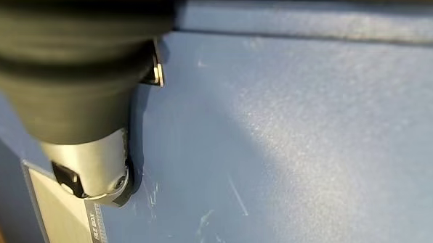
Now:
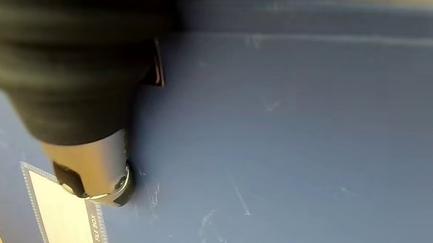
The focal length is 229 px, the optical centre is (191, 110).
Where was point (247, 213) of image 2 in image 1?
moved
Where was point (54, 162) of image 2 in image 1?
on the gripper
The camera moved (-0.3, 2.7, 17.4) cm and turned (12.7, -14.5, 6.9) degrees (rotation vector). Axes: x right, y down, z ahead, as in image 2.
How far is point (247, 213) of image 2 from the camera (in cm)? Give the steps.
In image 1: it moved, so can't triangulate
Estimated depth: about 9.3 cm
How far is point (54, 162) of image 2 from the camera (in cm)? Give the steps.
In image 1: it moves with the camera, so can't triangulate
Estimated depth: about 10.1 cm
